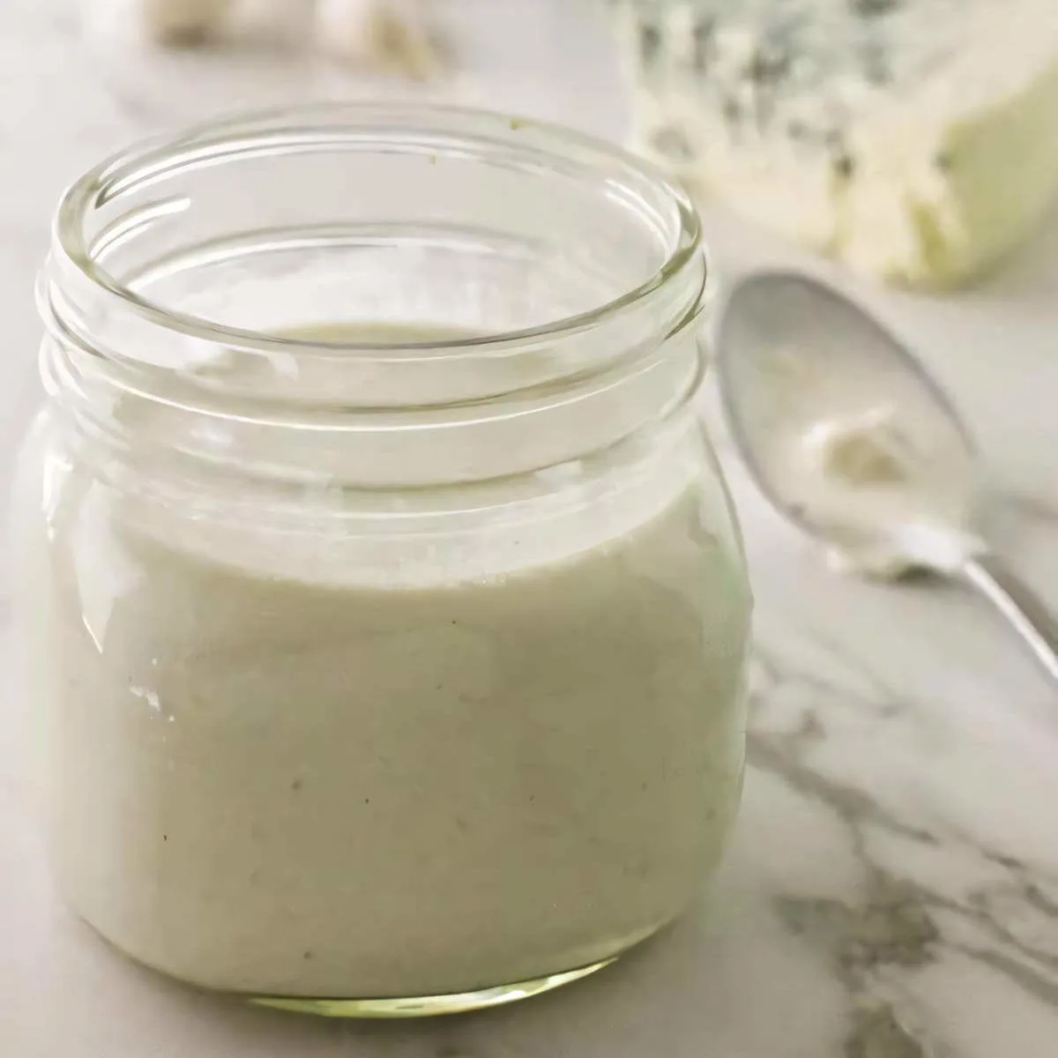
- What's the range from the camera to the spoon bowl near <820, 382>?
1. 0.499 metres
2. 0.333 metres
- 2
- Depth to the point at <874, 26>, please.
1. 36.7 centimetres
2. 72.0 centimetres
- 1
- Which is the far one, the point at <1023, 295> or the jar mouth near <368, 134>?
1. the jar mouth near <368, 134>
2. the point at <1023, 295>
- 2
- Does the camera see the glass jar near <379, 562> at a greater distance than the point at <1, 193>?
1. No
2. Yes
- 1
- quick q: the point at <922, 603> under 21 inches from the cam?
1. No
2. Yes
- 2
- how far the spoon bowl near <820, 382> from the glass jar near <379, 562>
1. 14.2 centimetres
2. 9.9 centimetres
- 1
